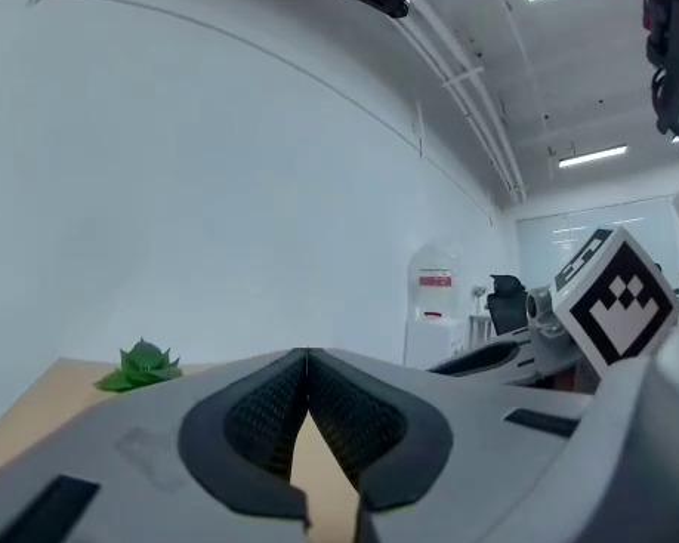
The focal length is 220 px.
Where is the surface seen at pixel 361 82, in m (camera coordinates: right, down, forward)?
(0.197, -1.250, 1.193)

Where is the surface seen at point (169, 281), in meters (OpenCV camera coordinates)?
(-0.495, 0.045, 0.545)

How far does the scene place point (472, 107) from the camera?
1681mm

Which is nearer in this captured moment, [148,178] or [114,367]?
[114,367]

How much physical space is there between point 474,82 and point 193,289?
7.995 feet

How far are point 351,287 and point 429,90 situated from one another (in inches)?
99.38

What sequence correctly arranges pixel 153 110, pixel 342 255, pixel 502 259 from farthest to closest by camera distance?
pixel 502 259 → pixel 342 255 → pixel 153 110

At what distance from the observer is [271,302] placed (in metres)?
0.782

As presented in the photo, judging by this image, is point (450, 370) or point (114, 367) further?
point (114, 367)

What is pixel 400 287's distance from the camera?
1346mm

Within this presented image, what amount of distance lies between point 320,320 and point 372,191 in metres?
0.736

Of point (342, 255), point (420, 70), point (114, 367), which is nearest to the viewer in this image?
point (114, 367)

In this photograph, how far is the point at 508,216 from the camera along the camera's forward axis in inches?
156.44

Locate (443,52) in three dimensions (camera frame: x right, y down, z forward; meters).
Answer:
(0.891, -1.630, 1.204)

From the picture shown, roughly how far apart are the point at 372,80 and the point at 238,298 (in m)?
1.681

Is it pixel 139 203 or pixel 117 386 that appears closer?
pixel 117 386

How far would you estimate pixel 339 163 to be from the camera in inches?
40.13

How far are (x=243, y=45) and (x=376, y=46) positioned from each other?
4.695 feet

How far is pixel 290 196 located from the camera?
832mm

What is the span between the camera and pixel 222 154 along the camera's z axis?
63.6 cm

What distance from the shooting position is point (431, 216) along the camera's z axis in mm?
1679

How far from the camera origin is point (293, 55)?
2.716 feet

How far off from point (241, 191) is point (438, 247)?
1.122 metres
